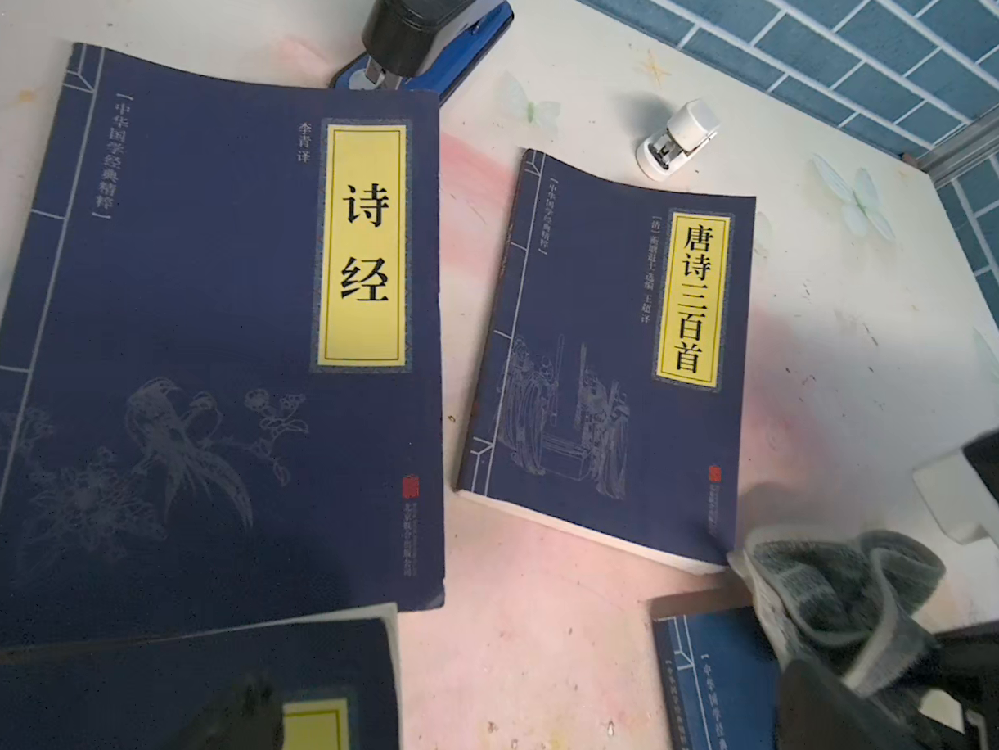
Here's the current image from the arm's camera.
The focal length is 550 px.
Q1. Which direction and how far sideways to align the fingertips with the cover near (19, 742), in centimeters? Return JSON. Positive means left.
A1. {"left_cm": 10.2}

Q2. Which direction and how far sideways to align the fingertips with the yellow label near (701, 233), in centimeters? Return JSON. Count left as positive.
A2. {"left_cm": -9.3}

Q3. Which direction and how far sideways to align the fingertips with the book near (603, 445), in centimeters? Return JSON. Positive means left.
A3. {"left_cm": -3.4}

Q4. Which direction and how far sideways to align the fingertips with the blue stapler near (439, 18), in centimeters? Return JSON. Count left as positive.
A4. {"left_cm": 3.5}

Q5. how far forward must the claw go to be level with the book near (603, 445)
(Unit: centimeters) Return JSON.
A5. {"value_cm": 14.5}

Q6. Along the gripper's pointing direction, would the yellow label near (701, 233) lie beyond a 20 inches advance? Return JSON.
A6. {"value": false}

